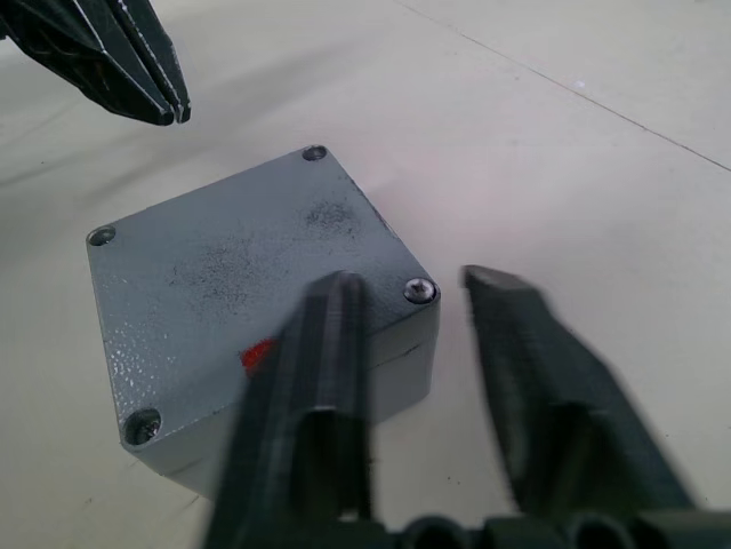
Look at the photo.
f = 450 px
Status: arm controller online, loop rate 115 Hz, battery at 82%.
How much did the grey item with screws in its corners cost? Can't tell from the photo.
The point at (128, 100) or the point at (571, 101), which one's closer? point at (128, 100)
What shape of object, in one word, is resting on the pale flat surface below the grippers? Box
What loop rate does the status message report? 115 Hz
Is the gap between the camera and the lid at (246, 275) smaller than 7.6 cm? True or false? False.
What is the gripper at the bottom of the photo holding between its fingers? Nothing, its fingers are open.
